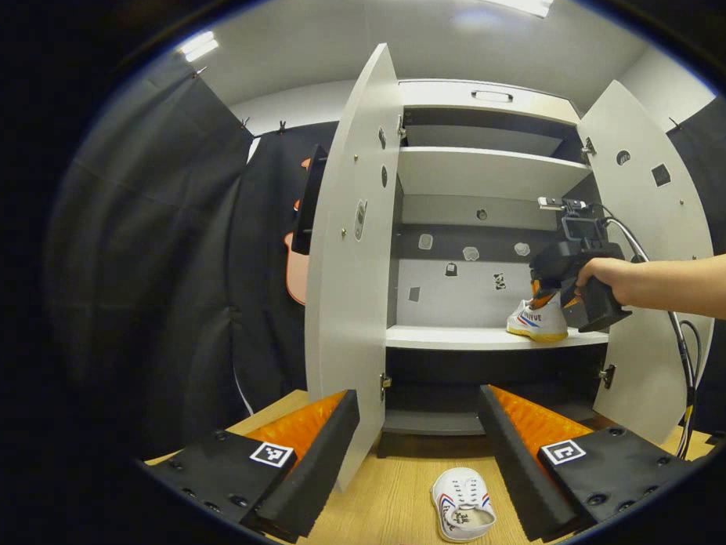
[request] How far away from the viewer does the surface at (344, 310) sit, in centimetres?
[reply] 24.3 cm.
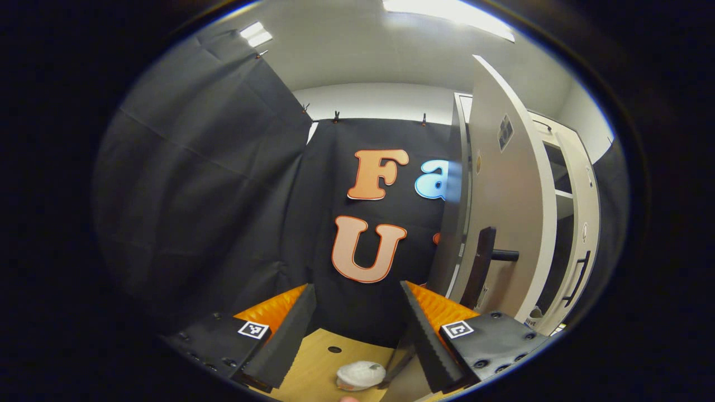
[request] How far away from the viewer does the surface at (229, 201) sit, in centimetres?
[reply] 55.4 cm.
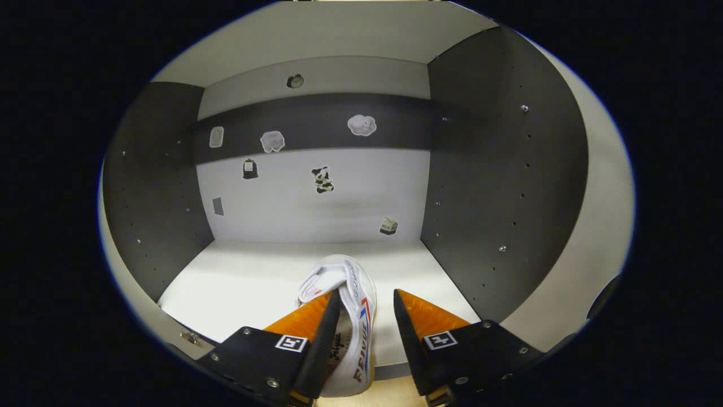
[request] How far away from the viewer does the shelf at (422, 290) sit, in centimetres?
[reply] 23.0 cm.
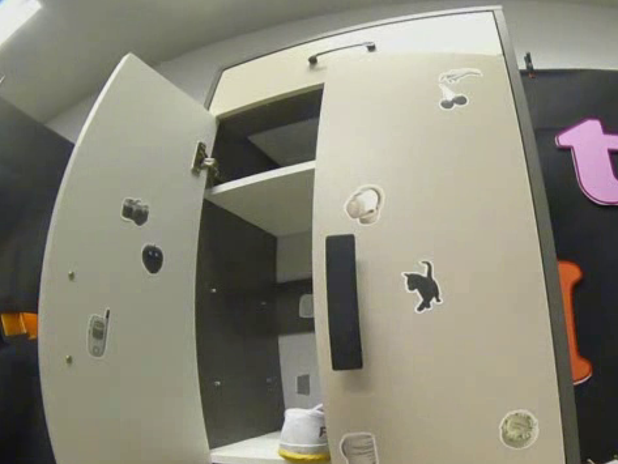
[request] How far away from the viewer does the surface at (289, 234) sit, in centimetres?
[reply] 89.7 cm.
